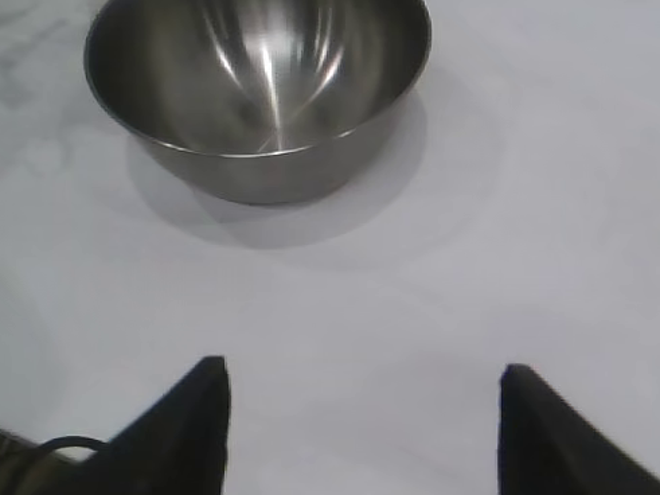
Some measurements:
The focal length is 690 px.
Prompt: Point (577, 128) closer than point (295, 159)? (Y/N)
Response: N.

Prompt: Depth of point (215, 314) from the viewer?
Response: 37.6 cm.

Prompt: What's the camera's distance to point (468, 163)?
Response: 43.1 cm.

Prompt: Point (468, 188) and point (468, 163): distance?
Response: 2.1 cm.

